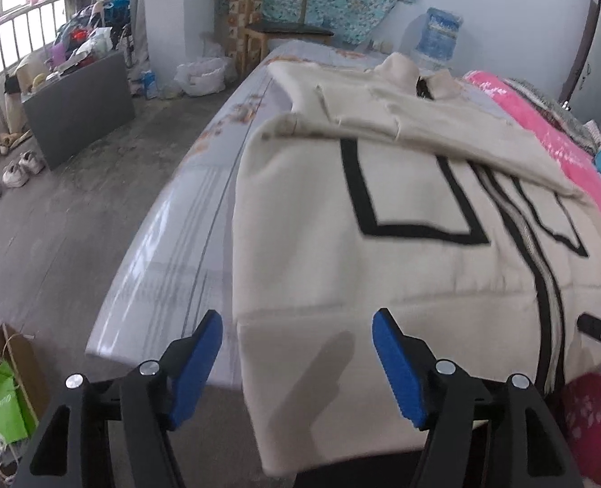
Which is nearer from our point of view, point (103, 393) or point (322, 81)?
point (103, 393)

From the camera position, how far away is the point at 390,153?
0.246m

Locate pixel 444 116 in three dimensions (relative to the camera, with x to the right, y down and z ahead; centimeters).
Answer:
(20.5, -18.2, 32.6)

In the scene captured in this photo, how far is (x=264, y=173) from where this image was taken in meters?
0.192

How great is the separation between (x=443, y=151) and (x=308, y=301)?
0.756ft

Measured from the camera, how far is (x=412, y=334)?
0.460 ft

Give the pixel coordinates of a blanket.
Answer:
(567, 148)

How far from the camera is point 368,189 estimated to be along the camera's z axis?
205mm

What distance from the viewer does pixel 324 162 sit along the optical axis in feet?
0.709

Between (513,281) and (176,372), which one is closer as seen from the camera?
(176,372)

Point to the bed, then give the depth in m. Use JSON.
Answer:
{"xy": [188, 228], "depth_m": 0.173}

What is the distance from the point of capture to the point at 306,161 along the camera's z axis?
21.2 centimetres

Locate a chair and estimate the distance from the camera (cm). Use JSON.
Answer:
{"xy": [282, 17], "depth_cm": 146.1}

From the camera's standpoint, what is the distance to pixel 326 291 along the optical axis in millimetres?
151

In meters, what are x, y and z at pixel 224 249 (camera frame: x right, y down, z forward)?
(-0.047, 0.003, 0.166)

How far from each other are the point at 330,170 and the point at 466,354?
164 millimetres

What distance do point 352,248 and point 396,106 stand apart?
212 millimetres

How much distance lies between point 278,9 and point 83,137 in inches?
59.40

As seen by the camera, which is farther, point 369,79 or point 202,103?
point 202,103

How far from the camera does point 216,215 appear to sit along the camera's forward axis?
18.3 cm

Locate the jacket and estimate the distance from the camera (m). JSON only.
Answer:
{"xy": [409, 246], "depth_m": 0.174}
